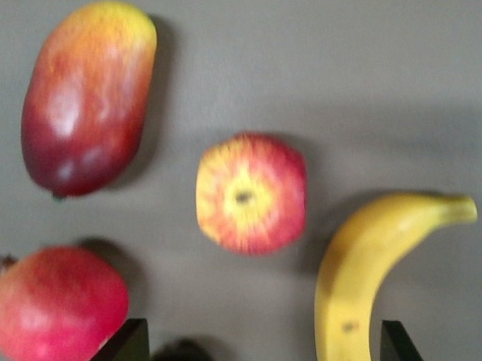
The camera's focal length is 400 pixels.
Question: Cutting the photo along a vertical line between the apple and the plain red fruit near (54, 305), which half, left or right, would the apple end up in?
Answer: right

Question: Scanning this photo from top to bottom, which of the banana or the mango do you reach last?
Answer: the banana

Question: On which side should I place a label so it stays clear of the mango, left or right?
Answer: right

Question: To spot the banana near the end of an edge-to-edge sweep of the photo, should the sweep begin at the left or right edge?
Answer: left

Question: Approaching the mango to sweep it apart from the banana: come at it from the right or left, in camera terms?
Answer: right

